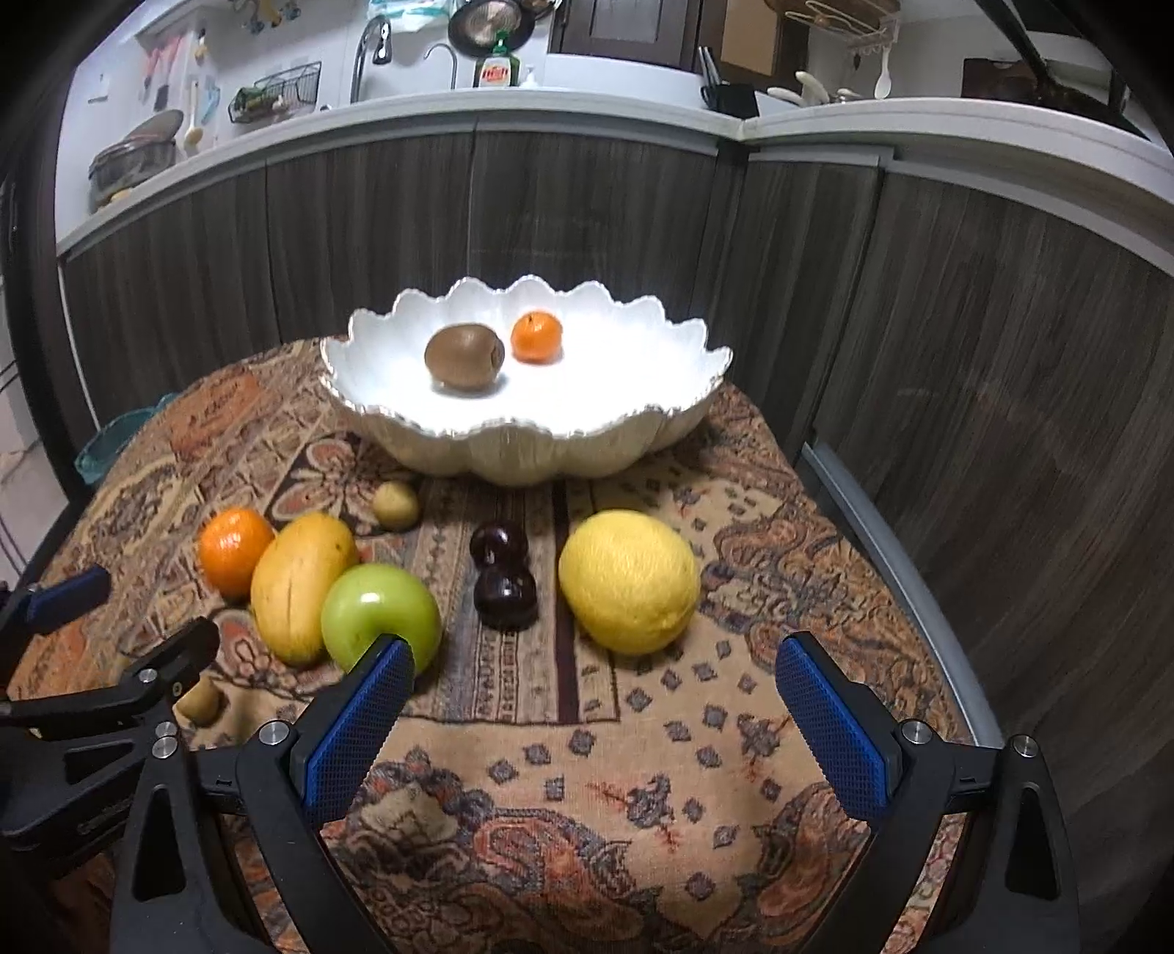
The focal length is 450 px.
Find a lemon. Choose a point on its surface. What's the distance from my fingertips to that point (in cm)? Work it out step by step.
Where the fingertips would meet: pixel (597, 630), depth ≈ 12.9 cm
Lemon: pixel (629, 581), depth ≈ 15.9 cm
Forward = object depth − fingertip depth = 15.9 − 12.9 = 3.0 cm
Right of the fingertips ≈ 1.2 cm
Down from the fingertips ≈ -1.0 cm
Straight-line distance = √(forward² + right² + down²) = √(3.0² + 1.2² + (-1.0)²) = 3.4 cm
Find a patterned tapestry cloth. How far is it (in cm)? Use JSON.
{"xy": [560, 793], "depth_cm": 13.6}
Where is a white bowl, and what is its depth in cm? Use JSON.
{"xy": [633, 382], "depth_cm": 35.6}
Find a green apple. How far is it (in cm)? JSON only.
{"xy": [373, 597], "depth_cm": 14.5}
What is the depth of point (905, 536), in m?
0.324
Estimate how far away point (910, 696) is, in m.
0.168
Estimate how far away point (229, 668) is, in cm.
14.6
